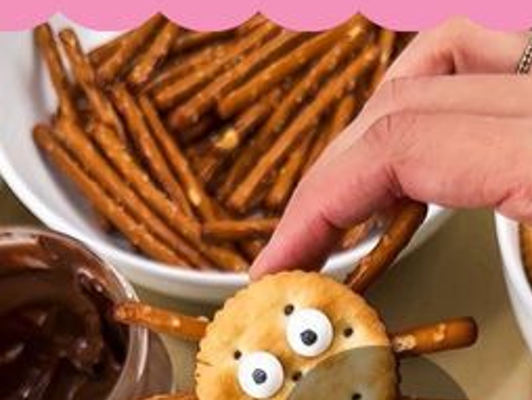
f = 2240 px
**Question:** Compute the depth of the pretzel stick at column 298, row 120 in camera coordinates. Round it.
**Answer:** 60 cm

